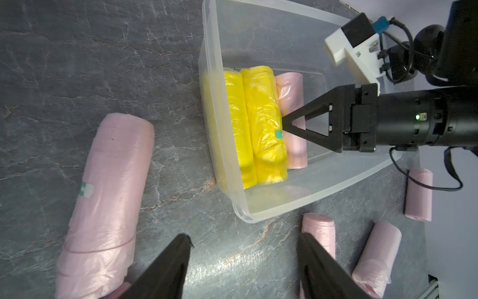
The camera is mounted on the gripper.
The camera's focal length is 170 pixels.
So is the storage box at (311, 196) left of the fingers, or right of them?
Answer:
right
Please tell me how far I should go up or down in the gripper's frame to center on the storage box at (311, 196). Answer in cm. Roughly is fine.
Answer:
4 down
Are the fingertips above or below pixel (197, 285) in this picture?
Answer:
above
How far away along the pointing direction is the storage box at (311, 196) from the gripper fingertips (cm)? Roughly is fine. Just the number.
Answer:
8
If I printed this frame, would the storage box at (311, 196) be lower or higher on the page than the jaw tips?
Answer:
higher
